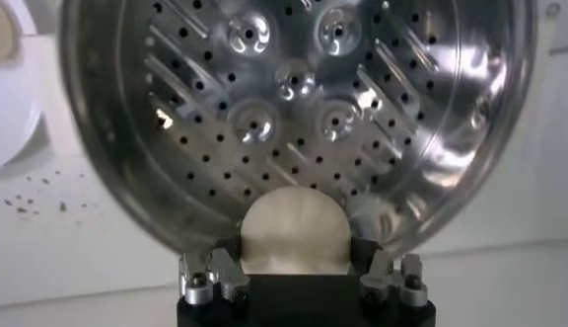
How far from the camera would you say the spot at pixel (58,104) is, in mm? Answer in JSON.

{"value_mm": 225}

Please report the distance between the lens and the spot at pixel (275,40). Use mm. Answer in JSON.

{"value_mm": 266}

What's the front-to-back distance from the spot at pixel (282,308) to the spot at pixel (534,326), relative to the camera, in mm? Answer in JSON.

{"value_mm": 260}

how far between the spot at pixel (534,326) and the spot at pixel (545,146)
Use mm. Answer in JSON.

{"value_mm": 258}

